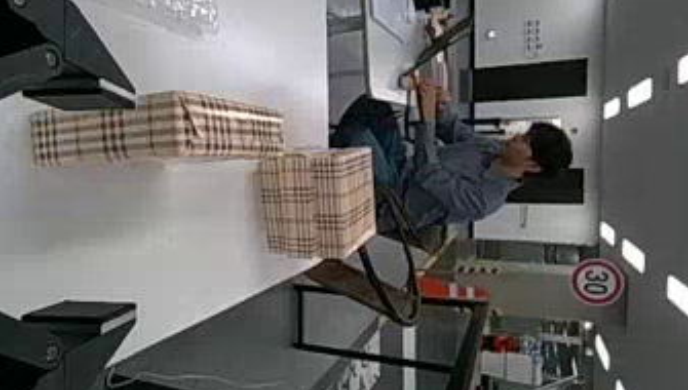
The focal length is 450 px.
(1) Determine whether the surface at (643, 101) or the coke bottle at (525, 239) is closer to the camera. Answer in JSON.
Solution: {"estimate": null}
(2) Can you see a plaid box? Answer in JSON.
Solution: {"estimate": true}
